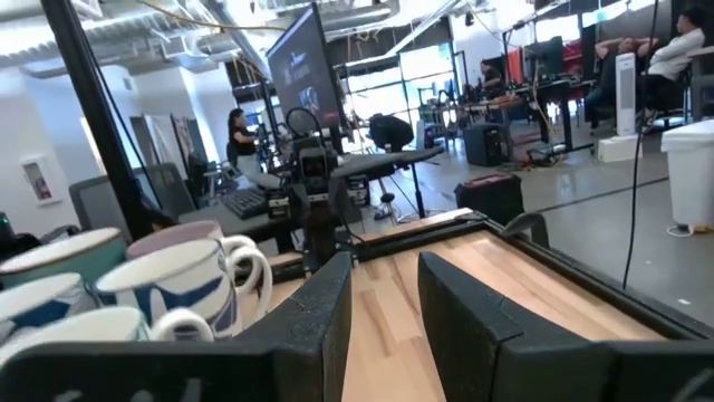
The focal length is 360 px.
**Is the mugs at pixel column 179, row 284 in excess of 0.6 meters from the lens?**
Nope.

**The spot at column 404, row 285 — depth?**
0.68 meters.

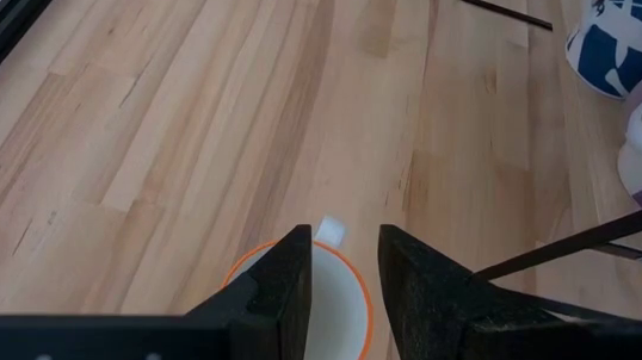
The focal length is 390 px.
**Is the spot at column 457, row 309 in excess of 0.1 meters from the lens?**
Nope.

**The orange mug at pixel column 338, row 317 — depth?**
0.22 meters.

